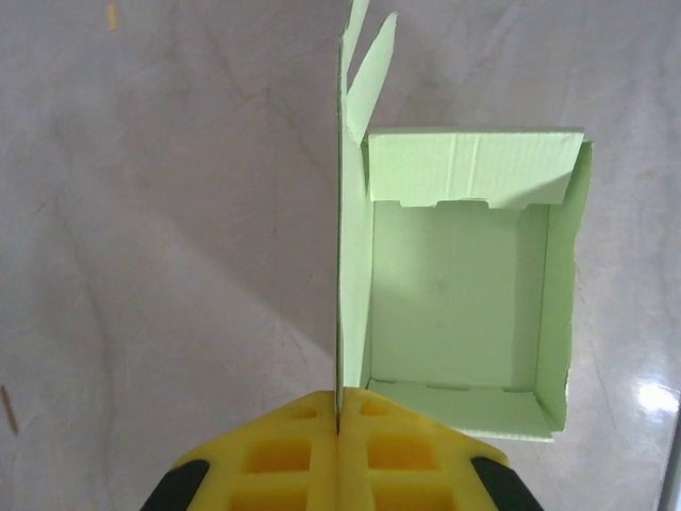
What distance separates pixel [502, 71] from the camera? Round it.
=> I'd estimate 25 centimeters.
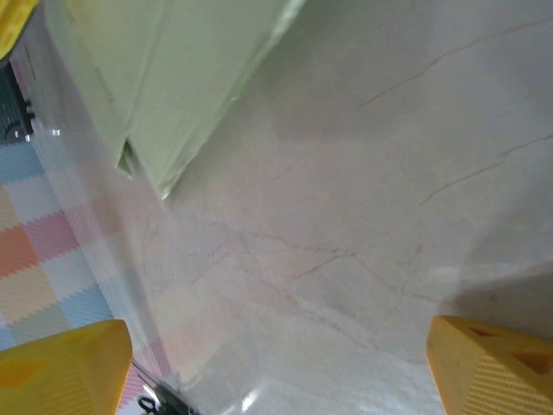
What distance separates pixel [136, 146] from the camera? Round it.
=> I'd estimate 22 centimeters.
